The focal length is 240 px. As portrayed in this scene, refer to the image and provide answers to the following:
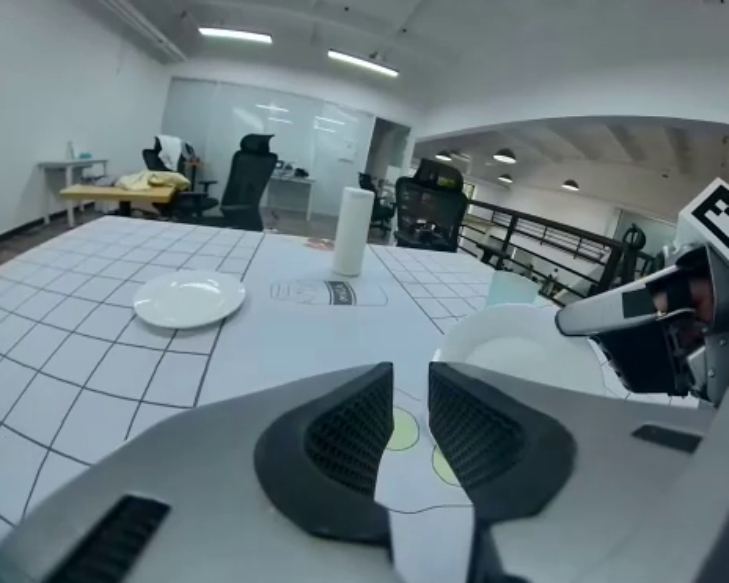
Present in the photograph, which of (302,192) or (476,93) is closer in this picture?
(476,93)

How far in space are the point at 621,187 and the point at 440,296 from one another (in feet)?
19.62

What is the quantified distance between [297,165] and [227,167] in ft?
4.67

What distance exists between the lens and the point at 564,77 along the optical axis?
4.413 ft

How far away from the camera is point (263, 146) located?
62.82 inches

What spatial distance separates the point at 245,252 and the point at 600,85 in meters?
3.16

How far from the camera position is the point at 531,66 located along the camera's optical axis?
1.67 metres

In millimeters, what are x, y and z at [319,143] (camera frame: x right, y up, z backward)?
(-1028, 2979, -4326)

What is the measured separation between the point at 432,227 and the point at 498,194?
5210mm

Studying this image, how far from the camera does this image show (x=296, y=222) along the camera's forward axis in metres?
4.08

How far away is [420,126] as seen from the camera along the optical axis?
14.564ft

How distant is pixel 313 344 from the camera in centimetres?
29.5

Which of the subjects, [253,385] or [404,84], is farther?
[404,84]

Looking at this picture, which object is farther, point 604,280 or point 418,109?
point 418,109

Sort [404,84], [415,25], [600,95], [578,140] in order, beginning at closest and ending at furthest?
[600,95], [415,25], [578,140], [404,84]

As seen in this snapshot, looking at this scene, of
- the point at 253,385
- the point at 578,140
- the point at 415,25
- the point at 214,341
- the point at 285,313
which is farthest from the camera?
the point at 578,140

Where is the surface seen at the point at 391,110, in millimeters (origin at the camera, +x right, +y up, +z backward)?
(463, 3888, -4193)

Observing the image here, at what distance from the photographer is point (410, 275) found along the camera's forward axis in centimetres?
55.0

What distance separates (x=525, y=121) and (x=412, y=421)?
11.311 ft

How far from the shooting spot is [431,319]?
1.271ft

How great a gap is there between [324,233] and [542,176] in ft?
17.65

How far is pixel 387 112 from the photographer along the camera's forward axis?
420.0 cm

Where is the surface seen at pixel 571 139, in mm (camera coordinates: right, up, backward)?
(3969, 2874, -2898)
